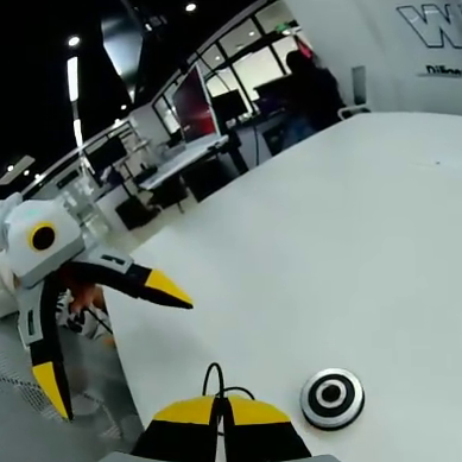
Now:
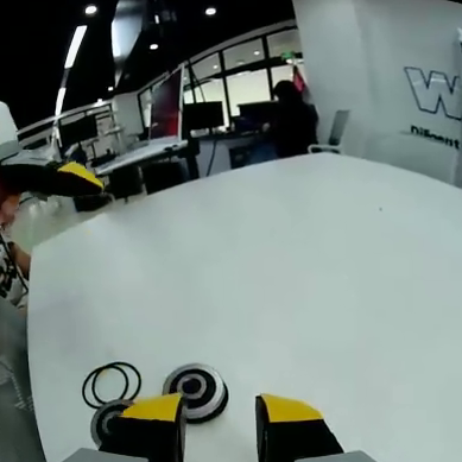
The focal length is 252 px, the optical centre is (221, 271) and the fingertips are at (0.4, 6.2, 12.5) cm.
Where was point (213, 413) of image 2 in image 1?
[352, 419]
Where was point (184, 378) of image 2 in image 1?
[322, 385]
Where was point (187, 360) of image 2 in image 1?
[317, 366]
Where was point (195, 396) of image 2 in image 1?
[335, 403]
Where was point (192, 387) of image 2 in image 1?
[332, 395]
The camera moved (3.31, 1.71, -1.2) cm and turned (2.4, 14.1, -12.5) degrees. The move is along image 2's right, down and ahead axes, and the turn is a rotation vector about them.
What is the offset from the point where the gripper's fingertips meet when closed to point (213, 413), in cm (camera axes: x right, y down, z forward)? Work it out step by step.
Match in image 1: (352, 419)
Lens distortion: too large to triangulate
Depth ≈ 14.5 cm
Right of the camera ≈ -0.6 cm
Down from the camera ≈ 9.2 cm
From the fingertips = (right, down, depth) - fingertips = (-0.6, 9.2, 14.5) - (0.4, 6.2, 12.5) = (-1.0, 3.0, 2.0) cm
Is that point where the fingertips would close? no
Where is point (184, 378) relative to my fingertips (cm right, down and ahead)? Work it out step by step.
Match in image 1: (322, 385)
Lens distortion: too large to triangulate
Depth ≈ 15.8 cm
Right of the camera ≈ -2.5 cm
Down from the camera ≈ 7.2 cm
From the fingertips = (right, down, depth) - fingertips = (-2.5, 7.2, 15.8) - (0.4, 6.2, 12.5) = (-2.9, 1.0, 3.3) cm
Is that point where the fingertips would close? no
